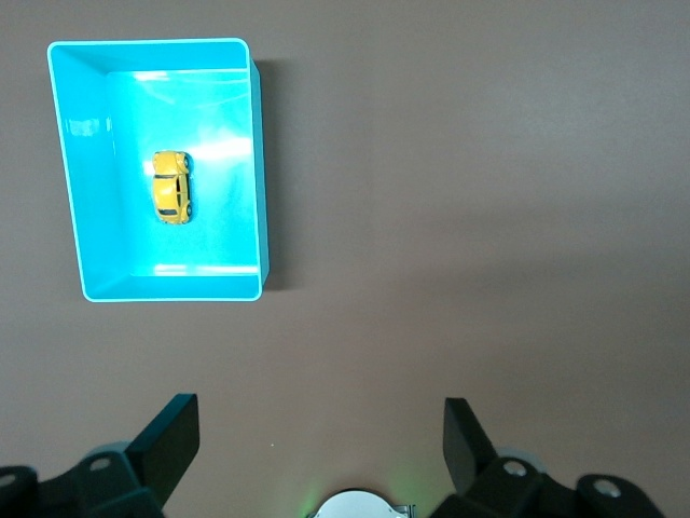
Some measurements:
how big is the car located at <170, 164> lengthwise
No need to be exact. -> approximately 10 cm
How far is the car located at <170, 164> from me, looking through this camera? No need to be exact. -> approximately 59 cm
